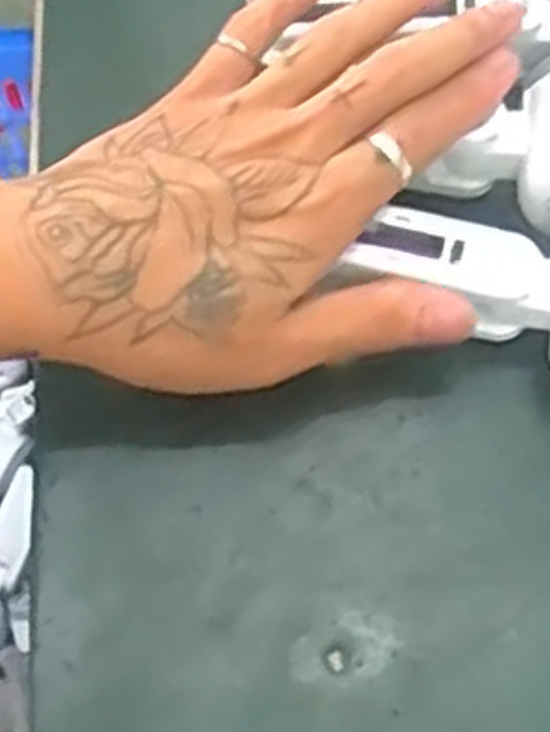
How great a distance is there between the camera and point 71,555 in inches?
15.22

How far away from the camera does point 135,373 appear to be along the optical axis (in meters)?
0.367

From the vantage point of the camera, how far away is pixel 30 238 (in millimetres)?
346

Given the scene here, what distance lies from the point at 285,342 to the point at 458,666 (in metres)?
0.114

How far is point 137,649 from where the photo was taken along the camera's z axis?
0.378 meters

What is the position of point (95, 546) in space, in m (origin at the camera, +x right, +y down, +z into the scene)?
(-0.057, 0.057, 0.388)

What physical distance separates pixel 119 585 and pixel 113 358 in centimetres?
7.5

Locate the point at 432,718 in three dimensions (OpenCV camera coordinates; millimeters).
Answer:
(48, 106, 368)

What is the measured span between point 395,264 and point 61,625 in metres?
0.154

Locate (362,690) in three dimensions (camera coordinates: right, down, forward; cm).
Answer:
(2.7, 9.8, 37.1)

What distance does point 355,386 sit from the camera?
41.8cm

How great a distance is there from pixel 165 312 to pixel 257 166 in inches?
2.09

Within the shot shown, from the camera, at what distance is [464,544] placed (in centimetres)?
38.9

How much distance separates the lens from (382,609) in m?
0.381

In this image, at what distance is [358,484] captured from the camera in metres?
0.397

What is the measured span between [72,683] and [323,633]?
0.078 metres

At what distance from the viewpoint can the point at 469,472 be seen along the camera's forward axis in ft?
1.309

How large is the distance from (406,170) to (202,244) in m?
0.075
